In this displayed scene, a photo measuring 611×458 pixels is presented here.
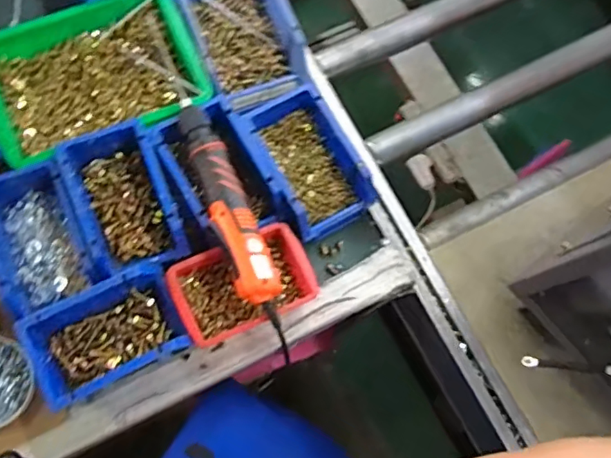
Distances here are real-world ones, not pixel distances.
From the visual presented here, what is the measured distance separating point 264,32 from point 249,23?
0.91 inches

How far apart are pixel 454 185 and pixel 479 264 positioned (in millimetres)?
345

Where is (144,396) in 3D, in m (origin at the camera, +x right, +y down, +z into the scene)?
(-0.180, 0.187, 0.572)

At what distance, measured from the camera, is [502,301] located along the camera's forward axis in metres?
0.705

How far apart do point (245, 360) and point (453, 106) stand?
18.12 inches

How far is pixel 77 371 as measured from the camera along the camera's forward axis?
1.820 feet

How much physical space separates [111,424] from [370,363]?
91.6 centimetres

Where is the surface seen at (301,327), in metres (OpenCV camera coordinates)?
(-0.007, 0.117, 0.628)

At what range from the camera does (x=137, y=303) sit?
59.7 centimetres

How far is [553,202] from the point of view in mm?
748

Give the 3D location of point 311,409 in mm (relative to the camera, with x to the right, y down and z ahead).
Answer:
(12, 472, 1373)

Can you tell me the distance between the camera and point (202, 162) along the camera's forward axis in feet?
1.898

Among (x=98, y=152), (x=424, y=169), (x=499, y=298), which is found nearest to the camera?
(x=98, y=152)

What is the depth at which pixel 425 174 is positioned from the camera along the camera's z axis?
100.4 cm

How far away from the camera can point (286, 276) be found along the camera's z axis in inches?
24.44

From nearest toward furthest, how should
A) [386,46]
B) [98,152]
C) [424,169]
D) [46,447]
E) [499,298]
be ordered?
[46,447], [98,152], [499,298], [386,46], [424,169]

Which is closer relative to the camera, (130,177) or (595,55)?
(130,177)

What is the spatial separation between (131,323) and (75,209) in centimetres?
14.1

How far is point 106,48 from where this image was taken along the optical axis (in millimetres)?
680

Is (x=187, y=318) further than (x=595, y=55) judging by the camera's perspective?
No

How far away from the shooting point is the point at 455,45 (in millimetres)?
1592

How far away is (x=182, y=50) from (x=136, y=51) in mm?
70

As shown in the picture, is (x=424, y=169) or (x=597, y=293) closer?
(x=597, y=293)
